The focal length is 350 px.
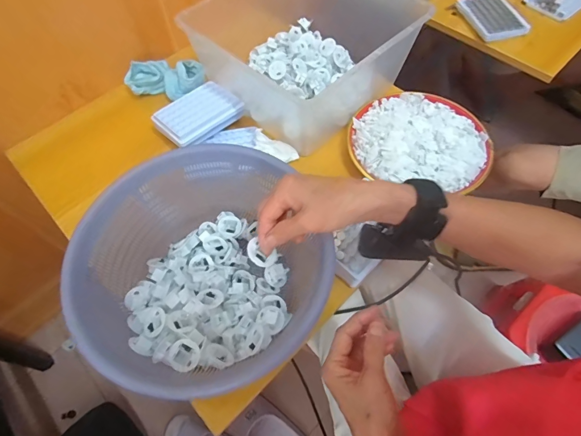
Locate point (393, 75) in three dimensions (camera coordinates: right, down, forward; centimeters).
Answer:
(18.6, -25.9, 64.5)

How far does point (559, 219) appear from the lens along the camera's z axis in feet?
0.998

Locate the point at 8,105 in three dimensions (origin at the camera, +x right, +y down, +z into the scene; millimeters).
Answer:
(-472, -188, 583)

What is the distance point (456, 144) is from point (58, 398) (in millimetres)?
1029

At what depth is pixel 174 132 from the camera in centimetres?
55.8

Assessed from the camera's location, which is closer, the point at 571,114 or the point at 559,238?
the point at 559,238

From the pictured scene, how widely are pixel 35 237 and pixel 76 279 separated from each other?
18.91 inches

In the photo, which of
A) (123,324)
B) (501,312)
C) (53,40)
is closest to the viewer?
(123,324)

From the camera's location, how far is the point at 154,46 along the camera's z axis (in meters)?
0.684

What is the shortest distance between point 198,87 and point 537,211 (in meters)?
0.552

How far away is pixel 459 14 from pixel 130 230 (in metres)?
0.765

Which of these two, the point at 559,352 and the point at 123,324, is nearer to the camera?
the point at 123,324

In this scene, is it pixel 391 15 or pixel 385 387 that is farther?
pixel 391 15

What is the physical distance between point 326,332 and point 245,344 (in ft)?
0.419

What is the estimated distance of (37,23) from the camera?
1.754 feet

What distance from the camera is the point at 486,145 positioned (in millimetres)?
548

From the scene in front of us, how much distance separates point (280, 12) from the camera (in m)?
0.702

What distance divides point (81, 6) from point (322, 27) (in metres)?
0.445

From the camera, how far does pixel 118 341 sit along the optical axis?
1.233ft

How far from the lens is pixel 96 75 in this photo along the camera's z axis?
2.095 ft

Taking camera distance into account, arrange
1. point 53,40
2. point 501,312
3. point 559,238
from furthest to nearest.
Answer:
point 501,312 → point 53,40 → point 559,238

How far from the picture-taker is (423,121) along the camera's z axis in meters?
0.565

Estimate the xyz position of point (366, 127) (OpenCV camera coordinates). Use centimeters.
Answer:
(12.1, -14.4, 56.8)
